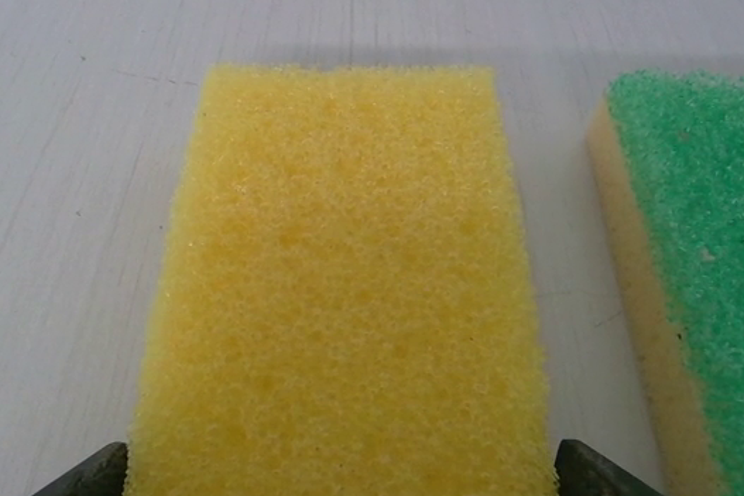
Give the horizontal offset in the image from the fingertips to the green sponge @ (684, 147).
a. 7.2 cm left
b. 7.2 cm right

b

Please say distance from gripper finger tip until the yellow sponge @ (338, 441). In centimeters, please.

1.5 cm

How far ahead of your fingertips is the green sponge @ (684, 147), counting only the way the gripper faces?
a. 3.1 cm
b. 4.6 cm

b

